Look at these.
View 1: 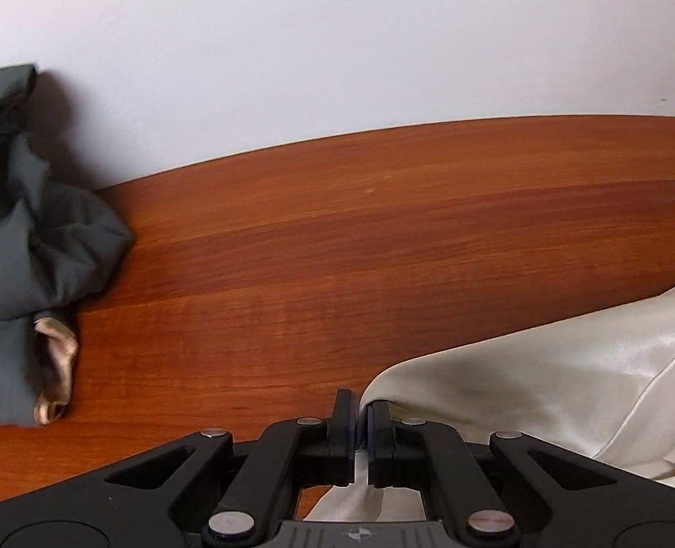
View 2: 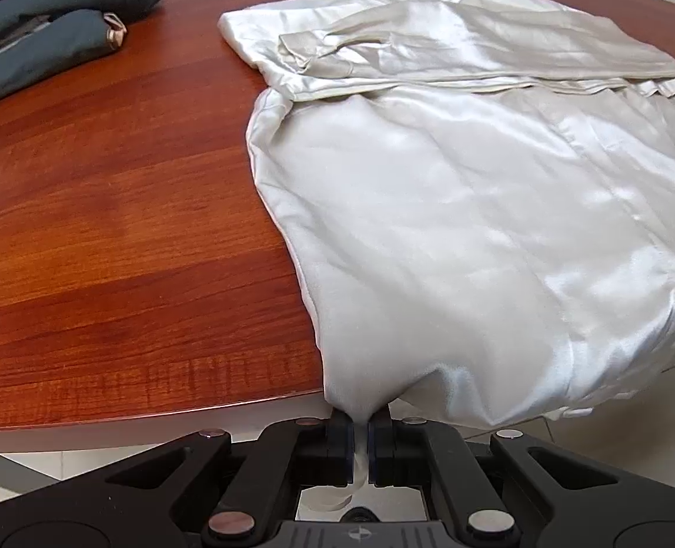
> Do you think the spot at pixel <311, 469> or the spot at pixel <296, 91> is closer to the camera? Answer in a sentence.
Measured from the camera, the closer of the spot at pixel <311, 469> and the spot at pixel <296, 91> is the spot at pixel <311, 469>.
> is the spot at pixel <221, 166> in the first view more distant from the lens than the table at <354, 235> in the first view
Yep
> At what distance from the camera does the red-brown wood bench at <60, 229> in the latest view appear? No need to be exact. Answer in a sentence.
The picture puts the red-brown wood bench at <60, 229> in the latest view at a depth of 28 cm.
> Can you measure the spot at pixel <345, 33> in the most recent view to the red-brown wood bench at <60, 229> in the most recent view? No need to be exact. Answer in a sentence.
Going straight from the spot at pixel <345, 33> in the most recent view to the red-brown wood bench at <60, 229> in the most recent view covers 31 cm.
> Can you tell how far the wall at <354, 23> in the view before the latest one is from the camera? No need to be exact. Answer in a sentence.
The camera sees the wall at <354, 23> in the view before the latest one at a depth of 35 cm.
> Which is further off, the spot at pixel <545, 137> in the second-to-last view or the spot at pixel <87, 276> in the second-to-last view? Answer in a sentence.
In terms of distance to the camera, between the spot at pixel <545, 137> in the second-to-last view and the spot at pixel <87, 276> in the second-to-last view the larger belongs to the spot at pixel <545, 137> in the second-to-last view.
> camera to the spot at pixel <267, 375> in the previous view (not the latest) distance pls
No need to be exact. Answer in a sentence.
The camera is separated from the spot at pixel <267, 375> in the previous view (not the latest) by 28 cm.
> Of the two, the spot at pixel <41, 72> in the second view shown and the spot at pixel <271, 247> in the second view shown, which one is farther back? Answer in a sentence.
Of the spot at pixel <41, 72> in the second view shown and the spot at pixel <271, 247> in the second view shown, the more distant from the viewpoint is the spot at pixel <41, 72> in the second view shown.
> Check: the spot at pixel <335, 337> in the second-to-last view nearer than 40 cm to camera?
Yep
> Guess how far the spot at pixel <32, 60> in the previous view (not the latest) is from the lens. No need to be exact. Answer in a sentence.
From the lens, the spot at pixel <32, 60> in the previous view (not the latest) is about 31 cm away.
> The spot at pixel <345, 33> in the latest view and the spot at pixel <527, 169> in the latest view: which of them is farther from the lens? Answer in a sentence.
Of the pair the spot at pixel <345, 33> in the latest view and the spot at pixel <527, 169> in the latest view, the one farther out is the spot at pixel <345, 33> in the latest view.
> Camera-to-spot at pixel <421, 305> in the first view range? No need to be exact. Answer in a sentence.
In camera coordinates, the spot at pixel <421, 305> in the first view has a depth of 30 cm.
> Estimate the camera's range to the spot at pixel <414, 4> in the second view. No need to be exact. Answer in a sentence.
Measured from the camera, the spot at pixel <414, 4> in the second view is 42 cm away.
